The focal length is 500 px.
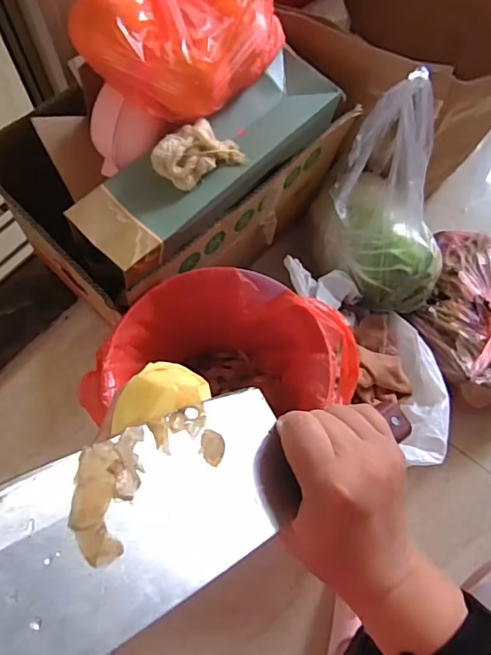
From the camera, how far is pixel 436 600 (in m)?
0.294

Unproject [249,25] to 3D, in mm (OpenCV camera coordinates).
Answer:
(5, -328, 543)

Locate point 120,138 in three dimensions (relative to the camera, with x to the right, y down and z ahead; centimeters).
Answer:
(-14.0, -21.2, 55.8)

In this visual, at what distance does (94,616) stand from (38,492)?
0.059 metres

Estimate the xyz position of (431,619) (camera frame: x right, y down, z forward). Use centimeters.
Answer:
(10.7, 16.7, 28.7)

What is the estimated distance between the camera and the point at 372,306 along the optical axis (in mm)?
770

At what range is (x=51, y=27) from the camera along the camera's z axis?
2.163 ft

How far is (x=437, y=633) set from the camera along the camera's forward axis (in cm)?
28.5

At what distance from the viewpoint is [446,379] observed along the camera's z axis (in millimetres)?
723

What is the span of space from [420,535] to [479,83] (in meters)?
0.651

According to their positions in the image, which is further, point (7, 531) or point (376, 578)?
point (376, 578)

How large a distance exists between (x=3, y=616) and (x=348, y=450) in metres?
0.190

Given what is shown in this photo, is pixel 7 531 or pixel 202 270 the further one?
pixel 202 270

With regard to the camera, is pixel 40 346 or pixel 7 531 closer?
pixel 7 531

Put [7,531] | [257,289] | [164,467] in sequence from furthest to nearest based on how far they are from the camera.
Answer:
1. [257,289]
2. [164,467]
3. [7,531]

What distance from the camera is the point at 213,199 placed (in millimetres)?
545

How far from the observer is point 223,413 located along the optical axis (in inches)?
12.10

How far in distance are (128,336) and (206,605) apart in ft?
1.303

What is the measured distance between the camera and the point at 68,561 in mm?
218

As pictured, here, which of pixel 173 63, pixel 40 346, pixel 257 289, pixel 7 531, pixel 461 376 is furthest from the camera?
pixel 40 346

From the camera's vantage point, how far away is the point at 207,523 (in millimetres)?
264

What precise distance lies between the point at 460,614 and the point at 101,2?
0.587 m

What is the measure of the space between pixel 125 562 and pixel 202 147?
0.427 m
